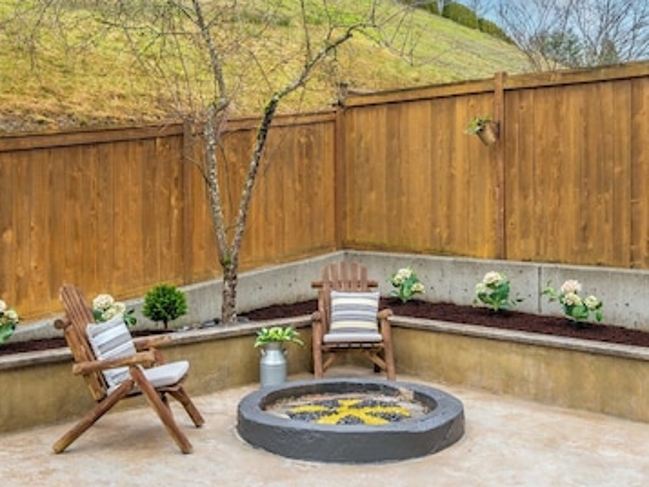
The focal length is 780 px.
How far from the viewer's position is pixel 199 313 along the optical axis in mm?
6335

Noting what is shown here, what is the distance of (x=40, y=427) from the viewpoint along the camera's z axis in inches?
180

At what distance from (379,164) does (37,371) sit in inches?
150

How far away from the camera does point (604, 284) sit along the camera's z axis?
5.73m

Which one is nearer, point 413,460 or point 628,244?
point 413,460

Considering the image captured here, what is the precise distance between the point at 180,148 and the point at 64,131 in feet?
3.23

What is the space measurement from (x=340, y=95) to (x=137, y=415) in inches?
155

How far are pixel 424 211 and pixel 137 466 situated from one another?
384 centimetres

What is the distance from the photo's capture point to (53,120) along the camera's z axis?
7.80 m

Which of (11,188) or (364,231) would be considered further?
(364,231)

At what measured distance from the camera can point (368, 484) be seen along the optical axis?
3.61 meters

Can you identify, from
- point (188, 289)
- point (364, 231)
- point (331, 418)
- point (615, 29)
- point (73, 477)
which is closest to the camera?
point (73, 477)

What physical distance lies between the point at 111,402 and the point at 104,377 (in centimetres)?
21

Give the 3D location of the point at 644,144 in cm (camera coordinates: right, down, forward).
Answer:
(229, -71, 555)

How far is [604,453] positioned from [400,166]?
3654 millimetres

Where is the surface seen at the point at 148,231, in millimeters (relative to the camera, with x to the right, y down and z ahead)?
(-1381, -94, 6083)

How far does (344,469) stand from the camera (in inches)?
150

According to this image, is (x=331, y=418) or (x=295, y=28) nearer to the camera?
(x=331, y=418)

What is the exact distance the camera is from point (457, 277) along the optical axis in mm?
6633

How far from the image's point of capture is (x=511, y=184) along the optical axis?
20.8ft

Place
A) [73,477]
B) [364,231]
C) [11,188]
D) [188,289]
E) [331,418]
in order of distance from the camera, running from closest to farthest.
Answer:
[73,477]
[331,418]
[11,188]
[188,289]
[364,231]

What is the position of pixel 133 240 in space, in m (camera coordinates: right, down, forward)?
(-1.47, -0.02, 5.99)

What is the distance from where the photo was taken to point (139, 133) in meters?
6.00
